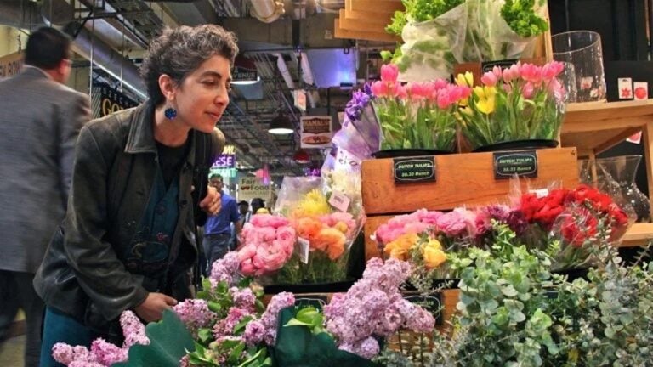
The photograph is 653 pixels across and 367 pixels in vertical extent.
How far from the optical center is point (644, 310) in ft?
2.66

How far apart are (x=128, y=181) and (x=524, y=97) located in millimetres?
1101

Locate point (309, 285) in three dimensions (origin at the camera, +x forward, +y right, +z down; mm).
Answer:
(1460, -42, 245)

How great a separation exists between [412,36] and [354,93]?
1.07 ft

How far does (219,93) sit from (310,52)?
25.8ft

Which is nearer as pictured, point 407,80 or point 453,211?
point 453,211

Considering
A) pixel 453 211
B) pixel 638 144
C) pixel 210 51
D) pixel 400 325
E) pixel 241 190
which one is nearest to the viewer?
pixel 400 325

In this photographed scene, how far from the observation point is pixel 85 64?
380 inches

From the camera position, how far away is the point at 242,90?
13086 mm

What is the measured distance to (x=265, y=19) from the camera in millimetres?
6695

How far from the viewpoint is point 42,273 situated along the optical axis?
5.83ft

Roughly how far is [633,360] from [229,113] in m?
14.5

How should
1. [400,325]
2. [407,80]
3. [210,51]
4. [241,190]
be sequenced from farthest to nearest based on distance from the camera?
[241,190]
[407,80]
[210,51]
[400,325]

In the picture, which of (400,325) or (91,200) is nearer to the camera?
(400,325)

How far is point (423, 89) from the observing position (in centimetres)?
164

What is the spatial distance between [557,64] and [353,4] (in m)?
1.12

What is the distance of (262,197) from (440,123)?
17355mm

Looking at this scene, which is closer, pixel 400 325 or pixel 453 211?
pixel 400 325

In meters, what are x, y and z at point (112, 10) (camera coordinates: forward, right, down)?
(8.20, -2.88, -2.33)

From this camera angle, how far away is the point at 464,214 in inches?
53.9

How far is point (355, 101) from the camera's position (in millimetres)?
1858

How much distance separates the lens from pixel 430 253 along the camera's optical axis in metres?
1.21

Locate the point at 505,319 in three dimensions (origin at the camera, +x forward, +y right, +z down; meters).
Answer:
(0.79, 0.23, 0.18)
